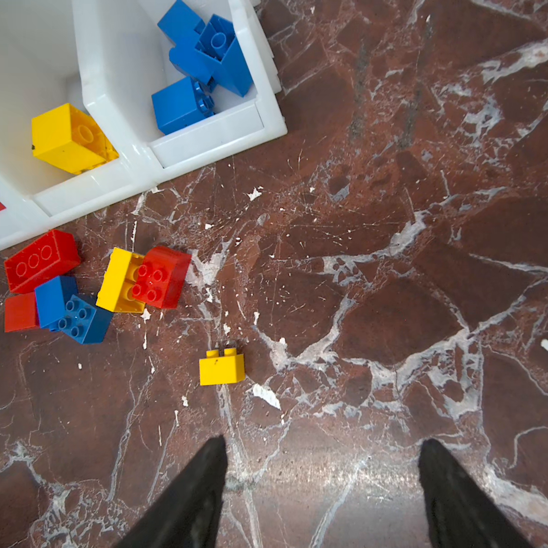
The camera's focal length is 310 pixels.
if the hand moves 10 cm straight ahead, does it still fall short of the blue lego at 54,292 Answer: yes
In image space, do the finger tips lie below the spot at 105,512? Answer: no
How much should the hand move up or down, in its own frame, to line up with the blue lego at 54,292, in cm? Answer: down: 5.6 cm
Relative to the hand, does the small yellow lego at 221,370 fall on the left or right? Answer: left
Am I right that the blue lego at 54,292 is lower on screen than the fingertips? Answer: no
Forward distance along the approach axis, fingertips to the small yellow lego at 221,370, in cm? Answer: 12.3 cm
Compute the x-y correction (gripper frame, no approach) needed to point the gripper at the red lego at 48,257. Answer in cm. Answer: left: 25.5 cm, then down: 3.1 cm
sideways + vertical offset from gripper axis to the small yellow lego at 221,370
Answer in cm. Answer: left: 7.4 cm, then down: 8.3 cm
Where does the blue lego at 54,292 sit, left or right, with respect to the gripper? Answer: left
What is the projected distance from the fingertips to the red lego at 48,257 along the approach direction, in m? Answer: 0.210 m
